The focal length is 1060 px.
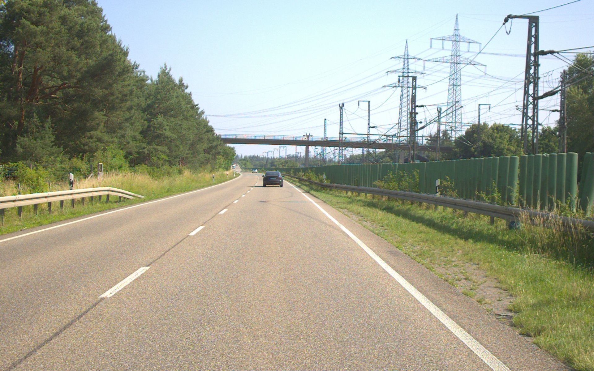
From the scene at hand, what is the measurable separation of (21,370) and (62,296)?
15.2ft

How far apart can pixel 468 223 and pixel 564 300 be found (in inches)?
689

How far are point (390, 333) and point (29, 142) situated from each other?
62.0 meters

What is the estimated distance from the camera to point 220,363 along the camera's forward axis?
8263 millimetres

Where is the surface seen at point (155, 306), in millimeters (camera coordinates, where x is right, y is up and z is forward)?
(-1542, -1369, 11740)

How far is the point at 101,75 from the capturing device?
2832 inches

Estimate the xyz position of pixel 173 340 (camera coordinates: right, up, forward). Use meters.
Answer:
(-1.08, -1.40, 9.37)

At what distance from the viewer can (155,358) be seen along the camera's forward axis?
27.8ft

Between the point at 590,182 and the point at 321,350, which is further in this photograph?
the point at 590,182

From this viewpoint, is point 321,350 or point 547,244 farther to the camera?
point 547,244

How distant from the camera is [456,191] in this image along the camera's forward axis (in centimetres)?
3574

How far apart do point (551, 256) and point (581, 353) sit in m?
8.84

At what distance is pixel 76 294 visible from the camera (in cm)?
1284

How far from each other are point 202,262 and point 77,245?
173 inches

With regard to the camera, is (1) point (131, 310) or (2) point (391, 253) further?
(2) point (391, 253)

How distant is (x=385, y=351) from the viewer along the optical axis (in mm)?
8908

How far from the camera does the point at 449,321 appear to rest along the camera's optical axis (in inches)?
424

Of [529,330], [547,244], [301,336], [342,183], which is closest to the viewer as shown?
[301,336]

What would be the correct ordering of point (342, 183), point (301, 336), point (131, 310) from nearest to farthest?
1. point (301, 336)
2. point (131, 310)
3. point (342, 183)

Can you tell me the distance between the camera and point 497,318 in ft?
36.2

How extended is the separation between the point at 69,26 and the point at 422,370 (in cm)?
6317

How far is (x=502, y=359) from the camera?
856cm

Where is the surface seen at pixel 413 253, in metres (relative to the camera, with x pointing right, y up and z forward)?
(2.18, -1.32, 19.50)
